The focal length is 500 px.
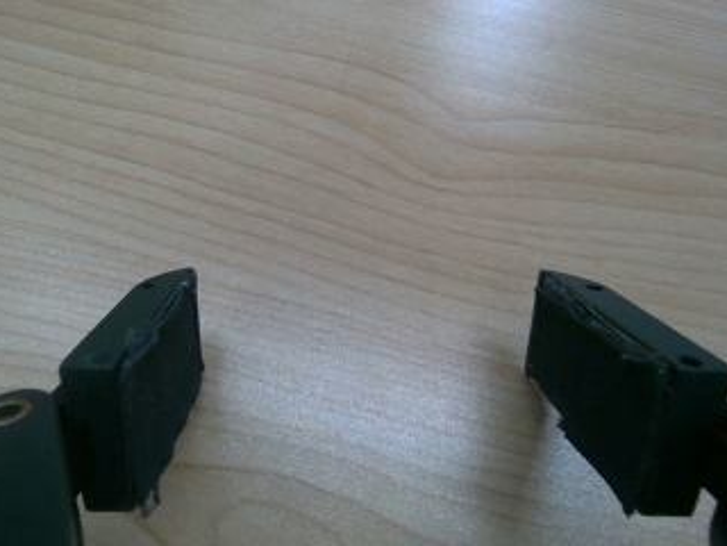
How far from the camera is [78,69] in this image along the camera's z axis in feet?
0.480

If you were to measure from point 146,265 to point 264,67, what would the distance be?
0.252ft

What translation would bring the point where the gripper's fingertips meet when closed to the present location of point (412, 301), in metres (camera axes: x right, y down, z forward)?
(0.012, 0.000, 0.005)

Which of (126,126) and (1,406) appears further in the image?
(126,126)

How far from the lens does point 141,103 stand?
5.55 inches

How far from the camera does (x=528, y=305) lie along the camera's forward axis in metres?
0.120

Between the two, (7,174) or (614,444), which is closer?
(614,444)

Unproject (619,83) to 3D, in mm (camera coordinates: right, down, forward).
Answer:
(82, -61, 165)

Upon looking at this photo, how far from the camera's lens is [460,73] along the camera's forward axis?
0.160m

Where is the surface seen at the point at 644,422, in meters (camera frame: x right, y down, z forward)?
(0.037, 0.020, 0.068)

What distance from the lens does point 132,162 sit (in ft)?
0.426

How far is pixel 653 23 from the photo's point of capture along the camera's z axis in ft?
0.600

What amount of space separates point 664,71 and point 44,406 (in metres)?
0.196

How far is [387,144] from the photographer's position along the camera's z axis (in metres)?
0.142

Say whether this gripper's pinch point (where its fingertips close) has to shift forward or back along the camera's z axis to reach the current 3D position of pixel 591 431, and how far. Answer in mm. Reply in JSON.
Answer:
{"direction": "back", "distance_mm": 35}

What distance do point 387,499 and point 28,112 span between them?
0.467ft

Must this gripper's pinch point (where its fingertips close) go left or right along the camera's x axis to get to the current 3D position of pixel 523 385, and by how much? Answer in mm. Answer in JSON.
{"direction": "right", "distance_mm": 35}

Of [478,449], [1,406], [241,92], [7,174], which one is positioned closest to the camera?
[1,406]

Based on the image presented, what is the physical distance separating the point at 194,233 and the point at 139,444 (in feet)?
0.217

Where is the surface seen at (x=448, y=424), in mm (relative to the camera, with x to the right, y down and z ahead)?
(17, 31, 104)

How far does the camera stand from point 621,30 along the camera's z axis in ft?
0.588

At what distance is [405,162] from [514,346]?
58mm

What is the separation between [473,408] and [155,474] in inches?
2.56

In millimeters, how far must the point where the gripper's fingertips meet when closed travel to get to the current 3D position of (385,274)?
12

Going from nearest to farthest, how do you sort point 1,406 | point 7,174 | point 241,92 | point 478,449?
point 1,406, point 478,449, point 7,174, point 241,92

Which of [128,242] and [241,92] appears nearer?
[128,242]

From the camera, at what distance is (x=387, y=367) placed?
0.109 m
